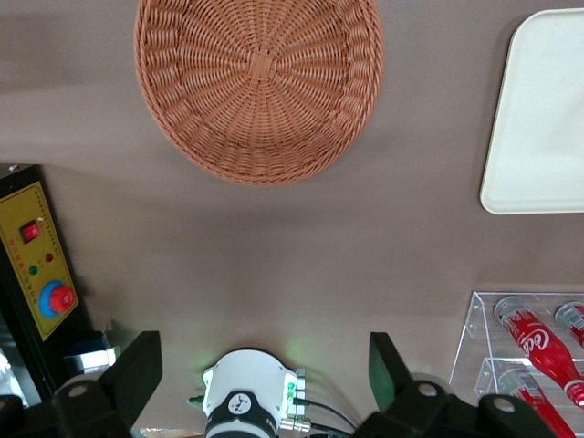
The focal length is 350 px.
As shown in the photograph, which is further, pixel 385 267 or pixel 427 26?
pixel 385 267

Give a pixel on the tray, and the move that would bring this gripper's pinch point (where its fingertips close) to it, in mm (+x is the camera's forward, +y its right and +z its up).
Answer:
(538, 119), offset (315, 345, 194)

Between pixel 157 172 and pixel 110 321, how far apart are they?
0.33 metres

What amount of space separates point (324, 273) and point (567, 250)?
0.39 metres

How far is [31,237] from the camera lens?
20.47 inches

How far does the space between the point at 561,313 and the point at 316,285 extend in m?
0.43

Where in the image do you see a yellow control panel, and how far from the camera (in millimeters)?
(41, 265), 539 millimeters

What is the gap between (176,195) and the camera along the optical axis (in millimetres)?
550

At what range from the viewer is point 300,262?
0.59 meters

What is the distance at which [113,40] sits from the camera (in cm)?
45.7

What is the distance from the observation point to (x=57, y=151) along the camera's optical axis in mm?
525

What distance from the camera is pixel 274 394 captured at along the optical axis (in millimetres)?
624

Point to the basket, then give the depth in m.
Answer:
(257,87), 0.465 m

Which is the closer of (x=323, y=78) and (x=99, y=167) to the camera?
(x=323, y=78)

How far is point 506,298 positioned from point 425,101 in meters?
0.37

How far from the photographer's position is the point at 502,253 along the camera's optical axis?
1.876ft

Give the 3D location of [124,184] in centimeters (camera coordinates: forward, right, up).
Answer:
(54.5, -26.3, 6.0)

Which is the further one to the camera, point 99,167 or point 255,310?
point 255,310

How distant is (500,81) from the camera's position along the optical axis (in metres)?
0.46

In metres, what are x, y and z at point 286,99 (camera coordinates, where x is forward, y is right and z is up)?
(0.469, -0.010, 0.166)
